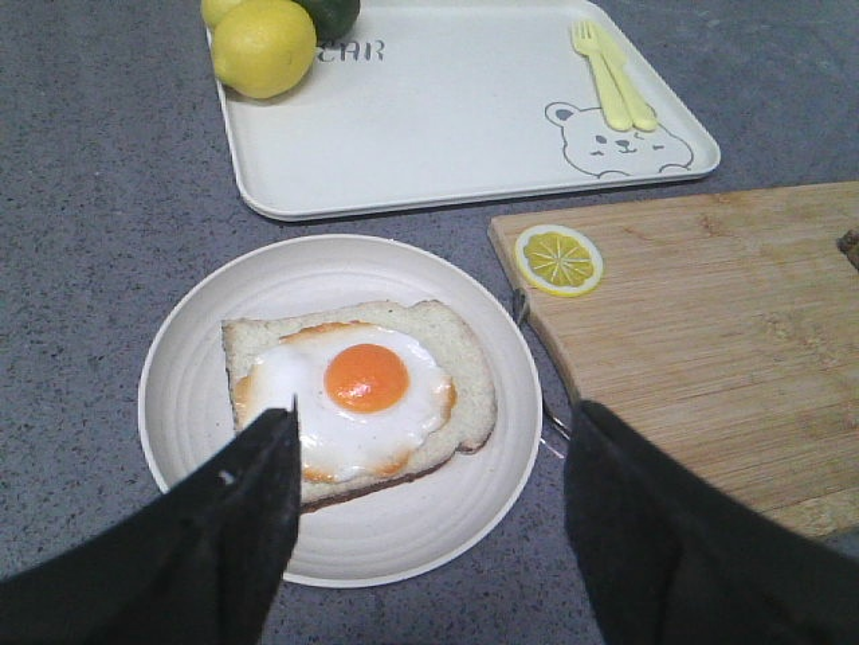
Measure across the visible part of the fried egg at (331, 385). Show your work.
True size: about 8.7 cm
Edge pixels: (279, 343), (412, 450)
Size in the image = sqrt((412 - 279)^2 + (450 - 343)^2) = 171 px
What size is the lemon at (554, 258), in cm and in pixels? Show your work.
True size: about 5.8 cm
Edge pixels: (515, 243), (600, 276)
Size in the image = sqrt((600 - 515)^2 + (276 - 243)^2) = 91 px
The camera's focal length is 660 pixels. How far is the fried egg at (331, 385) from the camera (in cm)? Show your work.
Distance = focal length * true size / size in the image = 660 * 8.7 / 171 = 33.6 cm
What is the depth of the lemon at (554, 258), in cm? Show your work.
Distance = focal length * true size / size in the image = 660 * 5.8 / 91 = 42.1 cm
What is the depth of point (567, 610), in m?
0.303
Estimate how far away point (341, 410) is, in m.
0.320
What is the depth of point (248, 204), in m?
0.419
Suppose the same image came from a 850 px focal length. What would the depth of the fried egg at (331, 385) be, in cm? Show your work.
Distance = focal length * true size / size in the image = 850 * 8.7 / 171 = 43.2 cm
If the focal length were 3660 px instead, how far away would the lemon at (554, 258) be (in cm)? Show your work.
Distance = focal length * true size / size in the image = 3660 * 5.8 / 91 = 233.3 cm
